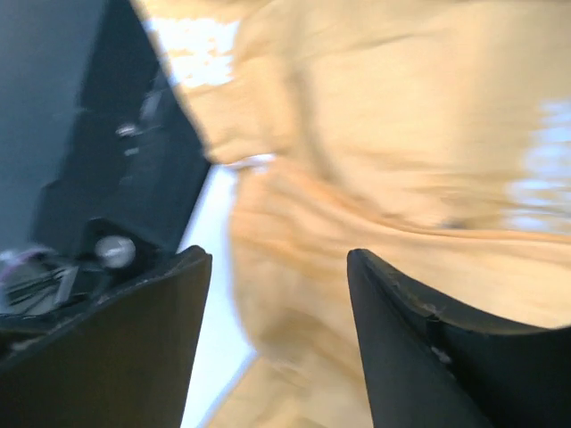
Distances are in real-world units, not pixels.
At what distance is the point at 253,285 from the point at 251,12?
0.212 metres

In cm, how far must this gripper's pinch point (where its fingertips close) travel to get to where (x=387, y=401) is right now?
6.9

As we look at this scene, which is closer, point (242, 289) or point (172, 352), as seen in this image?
point (172, 352)

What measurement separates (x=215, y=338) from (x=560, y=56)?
0.332 metres

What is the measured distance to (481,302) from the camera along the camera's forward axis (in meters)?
0.237

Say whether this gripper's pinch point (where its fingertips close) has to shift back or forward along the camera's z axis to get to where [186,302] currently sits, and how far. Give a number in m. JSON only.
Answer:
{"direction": "back", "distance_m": 0.028}

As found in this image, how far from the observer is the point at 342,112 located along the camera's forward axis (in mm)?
240

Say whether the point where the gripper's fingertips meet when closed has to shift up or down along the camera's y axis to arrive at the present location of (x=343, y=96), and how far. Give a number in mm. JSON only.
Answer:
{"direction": "up", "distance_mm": 100}

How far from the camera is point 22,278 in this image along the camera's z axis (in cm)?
34.0

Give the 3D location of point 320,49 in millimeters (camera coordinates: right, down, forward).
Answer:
(26, -116, 245)

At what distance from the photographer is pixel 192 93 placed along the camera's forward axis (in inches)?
10.91

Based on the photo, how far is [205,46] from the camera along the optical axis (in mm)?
273

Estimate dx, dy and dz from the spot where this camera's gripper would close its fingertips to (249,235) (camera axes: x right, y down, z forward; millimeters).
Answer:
(-25, 0, 129)

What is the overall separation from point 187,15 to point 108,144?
0.419ft

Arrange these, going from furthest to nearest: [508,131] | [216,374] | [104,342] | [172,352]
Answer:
[216,374] > [508,131] > [172,352] > [104,342]

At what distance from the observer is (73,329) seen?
0.062 m

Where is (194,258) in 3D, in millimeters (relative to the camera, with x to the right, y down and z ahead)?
(-34, 17, 133)

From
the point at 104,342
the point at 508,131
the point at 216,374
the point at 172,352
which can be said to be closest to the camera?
the point at 104,342

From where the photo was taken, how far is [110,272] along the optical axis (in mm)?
316

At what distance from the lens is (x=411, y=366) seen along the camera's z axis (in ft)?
0.272

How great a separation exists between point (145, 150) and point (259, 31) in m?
0.134

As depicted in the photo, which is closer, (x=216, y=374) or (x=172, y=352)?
(x=172, y=352)

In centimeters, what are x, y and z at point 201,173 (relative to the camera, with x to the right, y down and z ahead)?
(-6.8, -3.3, 28.9)

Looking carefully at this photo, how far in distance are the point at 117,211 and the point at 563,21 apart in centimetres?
35.9

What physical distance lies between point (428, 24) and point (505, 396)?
9.54 inches

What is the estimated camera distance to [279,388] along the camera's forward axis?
29.0cm

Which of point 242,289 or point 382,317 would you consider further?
point 242,289
